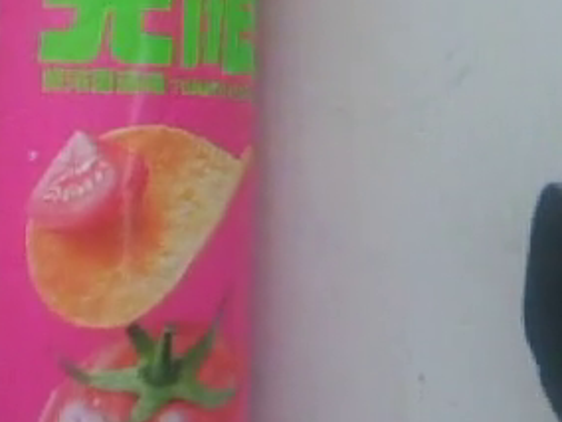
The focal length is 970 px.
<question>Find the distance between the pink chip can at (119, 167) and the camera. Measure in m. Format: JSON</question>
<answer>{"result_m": 0.178}</answer>
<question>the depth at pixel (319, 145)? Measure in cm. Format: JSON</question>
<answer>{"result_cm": 21.7}</answer>
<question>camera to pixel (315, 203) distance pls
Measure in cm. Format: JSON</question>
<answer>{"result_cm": 21.8}</answer>
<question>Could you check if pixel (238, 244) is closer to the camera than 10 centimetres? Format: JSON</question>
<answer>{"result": false}</answer>
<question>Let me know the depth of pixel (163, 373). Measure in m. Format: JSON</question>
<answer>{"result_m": 0.179}</answer>
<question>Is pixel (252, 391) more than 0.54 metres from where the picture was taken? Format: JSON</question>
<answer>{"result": false}</answer>
